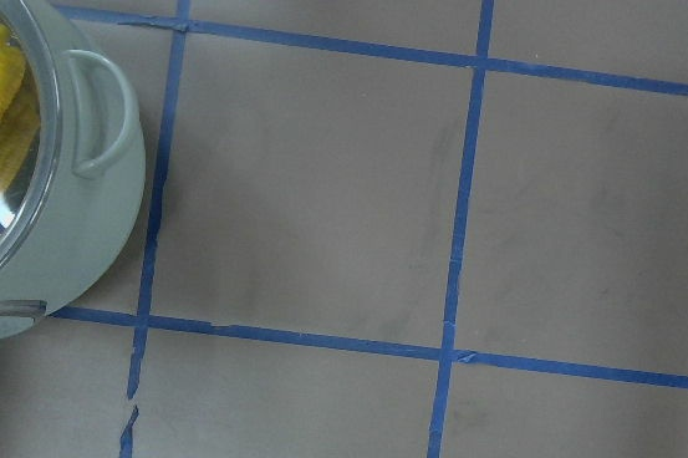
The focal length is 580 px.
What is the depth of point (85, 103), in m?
0.34
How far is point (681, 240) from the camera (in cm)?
47.1
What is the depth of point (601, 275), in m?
0.47
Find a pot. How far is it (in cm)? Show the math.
Location: (76, 212)
Endpoints: (72, 24), (72, 300)
Size in pixels = 300 − 24 = 276 px
Physical size ≈ 18.3 cm
Depth = focal length × physical size / size in pixels = 580 × 18.3 / 276 = 38.5 cm
